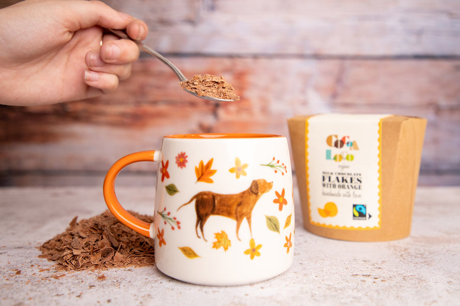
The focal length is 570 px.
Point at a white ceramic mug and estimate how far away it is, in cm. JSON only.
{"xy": [217, 207], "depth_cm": 34.9}
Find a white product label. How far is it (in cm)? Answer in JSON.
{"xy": [344, 170], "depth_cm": 44.0}
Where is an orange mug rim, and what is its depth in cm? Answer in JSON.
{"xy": [222, 136], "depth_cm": 40.6}
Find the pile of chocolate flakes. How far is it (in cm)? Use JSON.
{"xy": [99, 245], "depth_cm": 39.7}
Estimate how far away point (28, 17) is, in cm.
45.4
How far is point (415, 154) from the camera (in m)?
0.444
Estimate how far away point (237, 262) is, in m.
0.351
